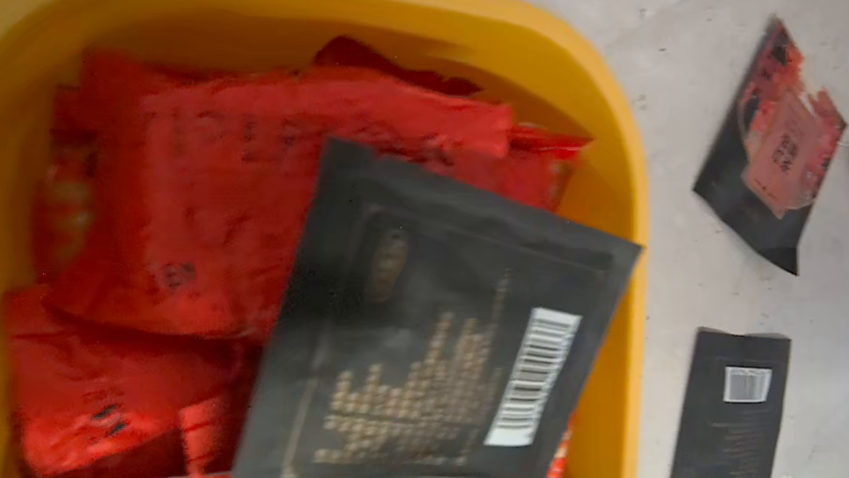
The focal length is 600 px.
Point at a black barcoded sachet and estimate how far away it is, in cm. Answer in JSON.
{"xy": [450, 307], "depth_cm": 13.3}
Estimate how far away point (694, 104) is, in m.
0.266
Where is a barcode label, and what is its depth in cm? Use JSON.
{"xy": [550, 332], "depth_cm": 15.0}
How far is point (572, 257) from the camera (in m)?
0.147
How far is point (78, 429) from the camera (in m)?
0.126
